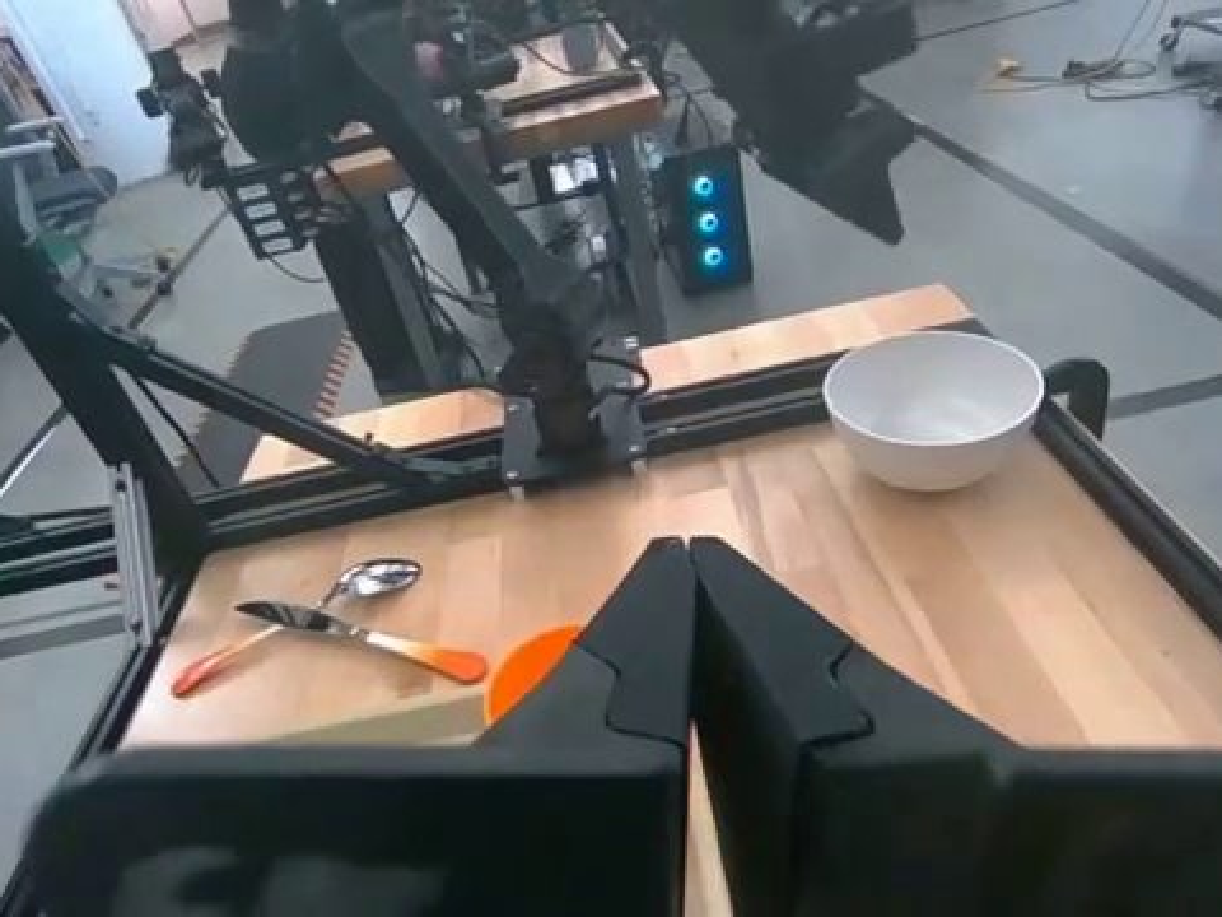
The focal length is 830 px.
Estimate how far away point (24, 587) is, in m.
0.766
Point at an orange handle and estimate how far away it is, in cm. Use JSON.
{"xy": [207, 666], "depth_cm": 62.3}
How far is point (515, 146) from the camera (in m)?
1.827
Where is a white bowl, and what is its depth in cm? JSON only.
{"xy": [930, 393], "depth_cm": 64.9}
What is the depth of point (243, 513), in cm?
75.9
